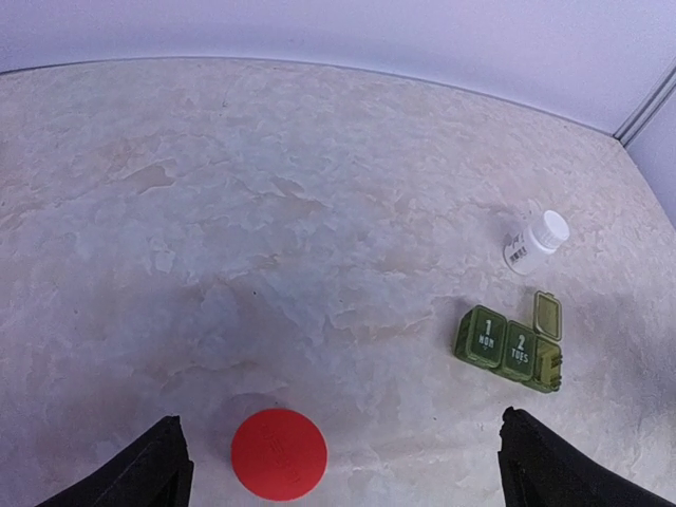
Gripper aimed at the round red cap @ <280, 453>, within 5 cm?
No.

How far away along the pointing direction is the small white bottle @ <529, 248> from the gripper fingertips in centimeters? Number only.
19.2

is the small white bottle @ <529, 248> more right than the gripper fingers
Yes.

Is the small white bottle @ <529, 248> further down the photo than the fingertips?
No.

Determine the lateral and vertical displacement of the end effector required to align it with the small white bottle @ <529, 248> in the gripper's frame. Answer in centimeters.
right 15.8 and down 3.3

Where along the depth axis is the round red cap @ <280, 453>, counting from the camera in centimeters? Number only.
17.3

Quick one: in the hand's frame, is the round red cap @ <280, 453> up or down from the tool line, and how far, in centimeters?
down 8.2

